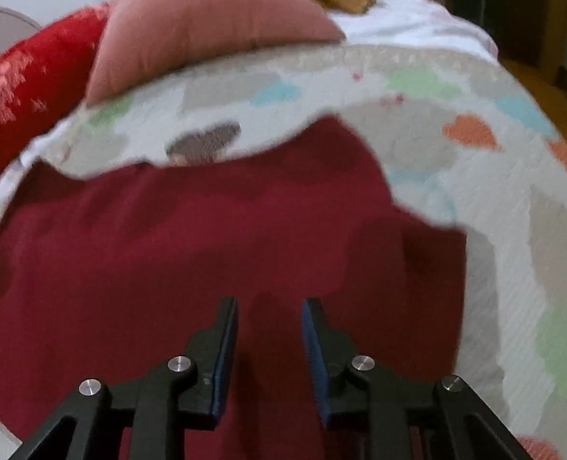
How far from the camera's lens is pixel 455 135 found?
23.2cm

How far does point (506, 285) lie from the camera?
15.0 centimetres

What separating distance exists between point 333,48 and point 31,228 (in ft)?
1.500

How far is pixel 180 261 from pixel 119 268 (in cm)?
4.3

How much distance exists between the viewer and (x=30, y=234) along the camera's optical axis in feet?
0.629

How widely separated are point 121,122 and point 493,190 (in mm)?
433

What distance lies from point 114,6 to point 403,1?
2.339 feet

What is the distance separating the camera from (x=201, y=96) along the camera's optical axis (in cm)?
34.2

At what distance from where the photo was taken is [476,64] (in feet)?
1.088

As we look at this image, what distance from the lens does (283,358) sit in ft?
0.397

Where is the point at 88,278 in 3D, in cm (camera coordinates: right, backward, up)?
(-12.4, -16.1, -3.2)

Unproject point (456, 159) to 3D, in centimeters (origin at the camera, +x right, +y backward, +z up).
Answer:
(14.5, -21.5, 5.8)

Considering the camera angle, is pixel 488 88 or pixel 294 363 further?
pixel 488 88

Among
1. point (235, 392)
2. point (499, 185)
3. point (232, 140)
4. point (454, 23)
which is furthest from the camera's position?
point (454, 23)

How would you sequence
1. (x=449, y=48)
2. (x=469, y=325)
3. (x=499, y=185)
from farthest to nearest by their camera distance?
(x=449, y=48) → (x=499, y=185) → (x=469, y=325)

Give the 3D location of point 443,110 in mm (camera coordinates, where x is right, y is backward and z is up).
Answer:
(164, -256, 121)

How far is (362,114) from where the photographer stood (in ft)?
0.876

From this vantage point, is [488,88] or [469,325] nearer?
[469,325]

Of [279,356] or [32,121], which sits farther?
[32,121]

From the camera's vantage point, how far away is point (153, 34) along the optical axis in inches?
13.21

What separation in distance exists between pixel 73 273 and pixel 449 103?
0.371 m

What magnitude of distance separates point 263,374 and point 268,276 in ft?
0.173

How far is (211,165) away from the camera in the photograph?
227mm
